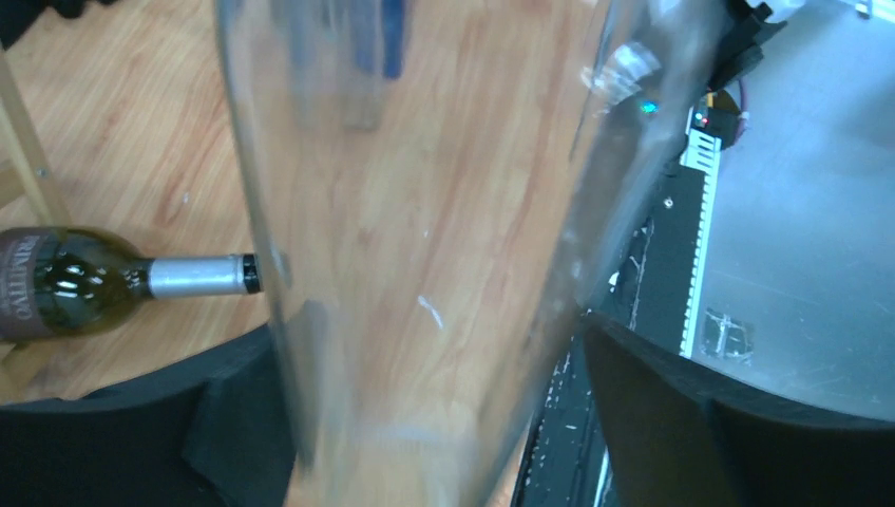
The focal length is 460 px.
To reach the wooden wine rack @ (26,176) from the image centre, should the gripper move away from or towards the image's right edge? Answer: Away from
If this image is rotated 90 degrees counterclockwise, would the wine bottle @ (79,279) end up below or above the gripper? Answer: Below
